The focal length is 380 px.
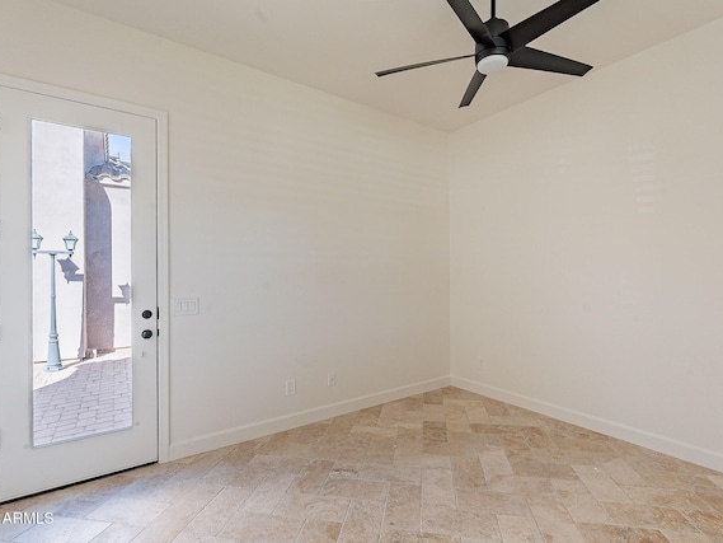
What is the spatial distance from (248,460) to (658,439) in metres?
3.13

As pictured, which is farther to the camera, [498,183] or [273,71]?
[498,183]

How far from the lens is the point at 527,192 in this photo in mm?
3862

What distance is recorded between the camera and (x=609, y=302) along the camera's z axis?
10.6 ft

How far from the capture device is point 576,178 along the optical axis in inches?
136

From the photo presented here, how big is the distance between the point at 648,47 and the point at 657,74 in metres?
0.22

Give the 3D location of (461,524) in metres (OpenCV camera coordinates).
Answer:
(0.55, 1.39, 2.11)

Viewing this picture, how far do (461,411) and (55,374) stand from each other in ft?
10.9

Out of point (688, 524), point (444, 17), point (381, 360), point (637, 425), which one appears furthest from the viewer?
point (381, 360)

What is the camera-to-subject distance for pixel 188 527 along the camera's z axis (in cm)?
213

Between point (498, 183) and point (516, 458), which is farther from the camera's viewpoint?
point (498, 183)

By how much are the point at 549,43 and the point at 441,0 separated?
1.04 m

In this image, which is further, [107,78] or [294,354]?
[294,354]

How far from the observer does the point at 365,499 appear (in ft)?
7.74

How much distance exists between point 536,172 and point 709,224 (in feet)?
4.84

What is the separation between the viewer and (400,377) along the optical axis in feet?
13.9

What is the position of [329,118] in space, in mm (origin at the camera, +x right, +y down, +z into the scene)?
(-304, -1468, 3712)

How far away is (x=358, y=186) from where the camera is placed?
391cm

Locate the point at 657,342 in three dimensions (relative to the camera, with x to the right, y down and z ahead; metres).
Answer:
(2.30, 0.55, 2.94)

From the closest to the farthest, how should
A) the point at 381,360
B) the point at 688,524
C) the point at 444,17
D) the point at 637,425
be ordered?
the point at 688,524
the point at 444,17
the point at 637,425
the point at 381,360

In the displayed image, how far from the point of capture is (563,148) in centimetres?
356

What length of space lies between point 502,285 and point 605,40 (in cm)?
229

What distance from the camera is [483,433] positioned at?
3.30 meters
